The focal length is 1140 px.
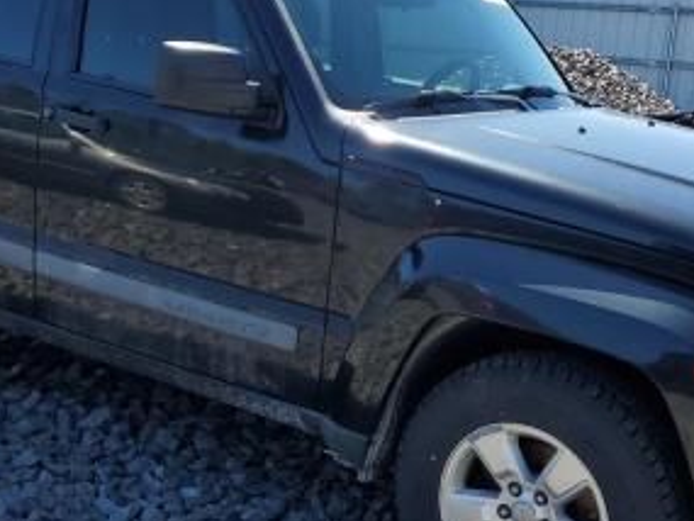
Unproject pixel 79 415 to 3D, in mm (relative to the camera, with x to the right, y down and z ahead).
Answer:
(-1090, 630, 4638)

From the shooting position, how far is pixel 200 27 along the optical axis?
12.7ft

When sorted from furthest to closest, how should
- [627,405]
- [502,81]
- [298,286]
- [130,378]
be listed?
1. [130,378]
2. [502,81]
3. [298,286]
4. [627,405]

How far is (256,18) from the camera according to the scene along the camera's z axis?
3.71m

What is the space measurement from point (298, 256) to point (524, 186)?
0.79 meters

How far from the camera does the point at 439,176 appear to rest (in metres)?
3.29

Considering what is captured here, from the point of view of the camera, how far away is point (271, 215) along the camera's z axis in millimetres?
3610

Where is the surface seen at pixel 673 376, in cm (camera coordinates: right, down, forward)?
(83, 29, 288)

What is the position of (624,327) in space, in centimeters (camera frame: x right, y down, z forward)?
(72, 17, 293)

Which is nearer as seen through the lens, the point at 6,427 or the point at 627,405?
the point at 627,405

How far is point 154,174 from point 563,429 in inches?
65.1

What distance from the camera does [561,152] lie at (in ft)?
11.3

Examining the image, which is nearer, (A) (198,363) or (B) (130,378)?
(A) (198,363)

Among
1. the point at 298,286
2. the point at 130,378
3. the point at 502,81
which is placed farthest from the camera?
the point at 130,378

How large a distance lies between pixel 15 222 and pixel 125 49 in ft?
2.65

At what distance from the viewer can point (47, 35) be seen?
420 cm

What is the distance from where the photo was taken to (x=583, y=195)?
3.11m

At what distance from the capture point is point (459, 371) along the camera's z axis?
3.30 meters

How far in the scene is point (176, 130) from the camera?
149 inches

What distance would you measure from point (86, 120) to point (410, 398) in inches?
60.7

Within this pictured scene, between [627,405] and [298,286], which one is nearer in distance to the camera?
[627,405]

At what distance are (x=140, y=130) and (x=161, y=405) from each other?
1.37 m

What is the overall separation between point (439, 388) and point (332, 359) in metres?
0.39
